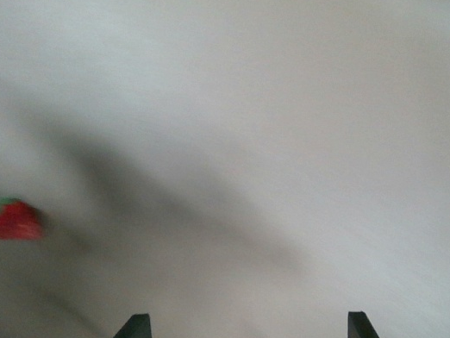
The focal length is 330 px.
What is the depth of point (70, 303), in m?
0.26
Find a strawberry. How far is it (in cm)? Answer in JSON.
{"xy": [15, 220], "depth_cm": 24.7}
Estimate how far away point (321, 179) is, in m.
0.26
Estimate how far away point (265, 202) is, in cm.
25.8
